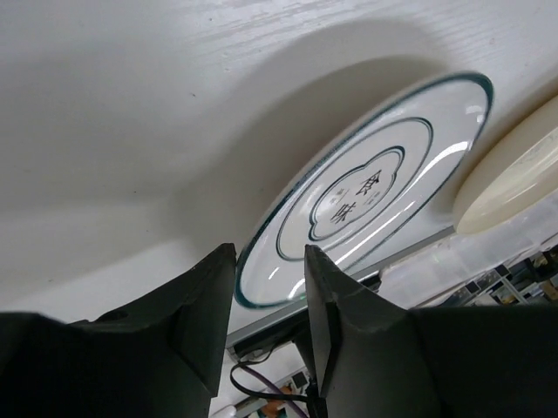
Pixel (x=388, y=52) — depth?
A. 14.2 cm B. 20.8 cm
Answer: A
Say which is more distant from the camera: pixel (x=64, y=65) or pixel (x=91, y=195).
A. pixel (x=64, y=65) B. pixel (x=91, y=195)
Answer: B
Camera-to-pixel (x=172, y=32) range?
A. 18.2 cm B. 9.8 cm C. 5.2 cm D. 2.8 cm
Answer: B
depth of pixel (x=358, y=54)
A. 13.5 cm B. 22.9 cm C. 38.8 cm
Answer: A
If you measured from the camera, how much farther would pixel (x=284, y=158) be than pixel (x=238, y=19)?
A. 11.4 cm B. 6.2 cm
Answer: B
